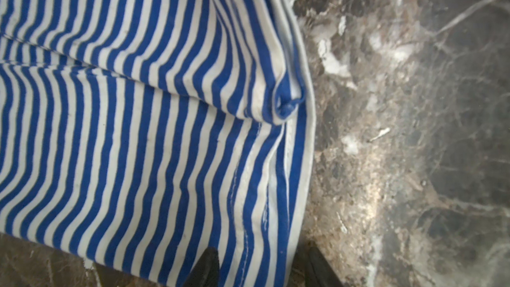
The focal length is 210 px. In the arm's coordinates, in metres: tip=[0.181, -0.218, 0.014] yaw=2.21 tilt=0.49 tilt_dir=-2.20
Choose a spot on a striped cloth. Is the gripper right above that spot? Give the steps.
Striped cloth: at (141, 105)
Going straight down, the gripper lands at: (264, 251)
Gap right in the image ≈ -0.062 m
Gap up in the image ≈ 0.066 m
Image right, in the arm's axes = (cos(yaw), sin(yaw)) = (cos(2.21), sin(2.21)) = (-0.597, 0.803)
Image up, in the arm's axes = (-sin(yaw), cos(yaw)) = (-0.803, -0.597)
Move = gap right × image right + gap up × image up = -0.062 × (-0.597, 0.803) + 0.066 × (-0.803, -0.597) = (-0.016, -0.089) m
New position = tip + move = (0.181, -0.218) + (-0.016, -0.089) = (0.165, -0.307) m
Distance to move = √((-0.016)² + (-0.089)²) = 0.090 m
Lined up (within 0.02 m)? 0.090 ≥ 0.02, so no
